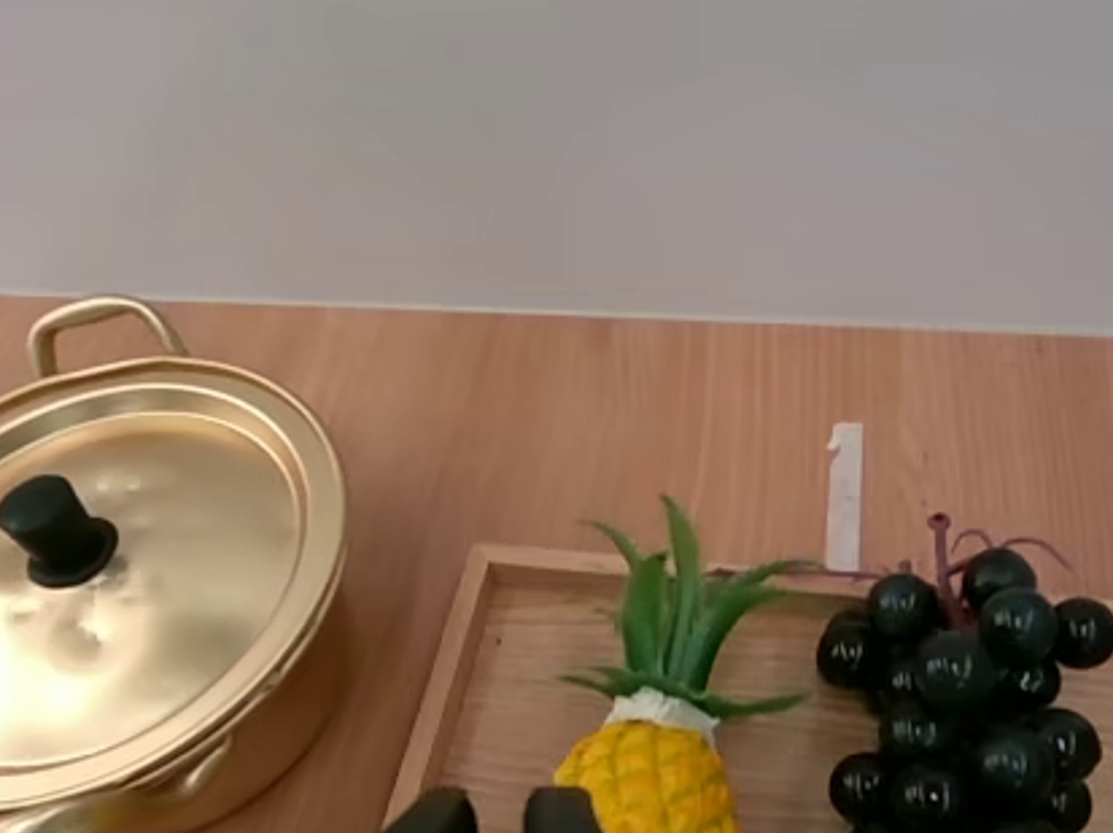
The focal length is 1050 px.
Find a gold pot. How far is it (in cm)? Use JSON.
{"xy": [60, 645], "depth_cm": 30.0}
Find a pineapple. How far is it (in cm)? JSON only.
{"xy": [648, 766], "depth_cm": 27.1}
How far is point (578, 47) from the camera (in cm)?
36.6
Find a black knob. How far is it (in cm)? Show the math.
Pixel: (66, 545)
Edge pixels: (10, 490), (92, 572)
Size in the image = sqrt((92 - 10)^2 + (572 - 490)^2) = 116 px
Actual size: about 3.2 cm
Depth = focal length * actual size / size in the image = 1050 * 3.2 / 116 = 29.0 cm
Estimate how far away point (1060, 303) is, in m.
0.425
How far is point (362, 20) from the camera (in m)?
0.371
